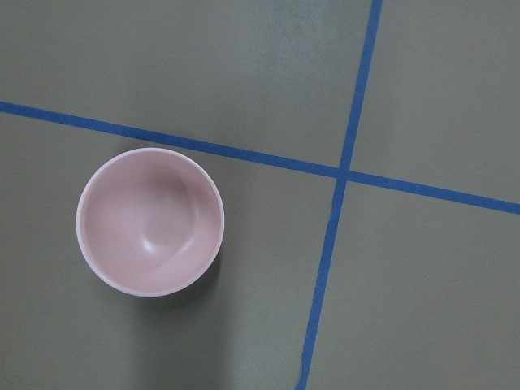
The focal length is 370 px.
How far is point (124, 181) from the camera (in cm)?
34.4
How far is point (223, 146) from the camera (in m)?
0.372
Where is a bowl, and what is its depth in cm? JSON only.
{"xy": [150, 214], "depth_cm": 36.8}
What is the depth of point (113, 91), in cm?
37.3
